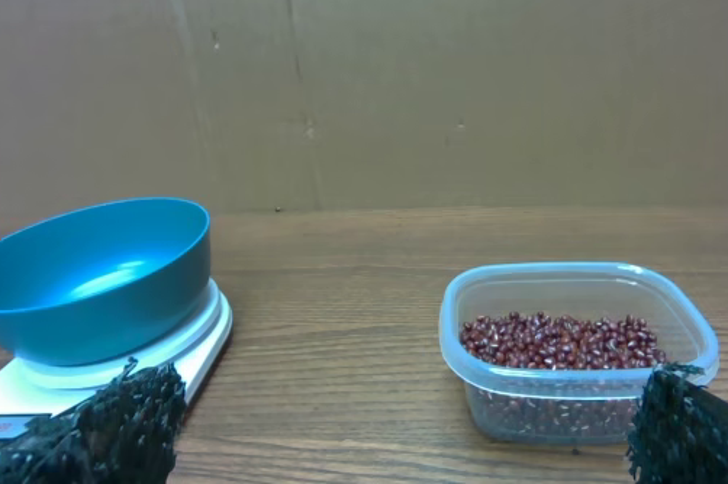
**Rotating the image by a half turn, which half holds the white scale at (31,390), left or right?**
Right.

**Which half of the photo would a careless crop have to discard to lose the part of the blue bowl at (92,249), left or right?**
Left.

